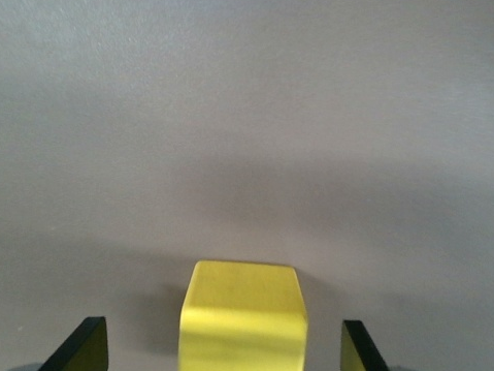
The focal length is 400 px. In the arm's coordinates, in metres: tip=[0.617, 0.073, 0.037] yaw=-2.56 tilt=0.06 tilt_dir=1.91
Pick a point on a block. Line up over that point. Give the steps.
Block: pixel (242, 343)
Spot straight below the gripper: (227, 330)
Offset right in the picture ≈ 0.007 m
Offset up in the picture ≈ -0.001 m
Picture right, in the arm's axes = (cos(yaw), sin(yaw)) = (cos(-2.56), sin(-2.56)) = (-0.836, -0.549)
Picture up, in the arm's axes = (-sin(yaw), cos(yaw)) = (0.549, -0.836)
Move = offset right × picture right + offset up × picture up = 0.007 × (-0.836, -0.549) + (-0.001) × (0.549, -0.836) = (-0.006, -0.003) m
Goal = tip + move = (0.617, 0.073) + (-0.006, -0.003) = (0.611, 0.070) m
Distance to move = √((-0.006)² + (-0.003)²) = 0.007 m
Lined up before the move (within 0.02 m)? 0.007 < 0.02, so yes
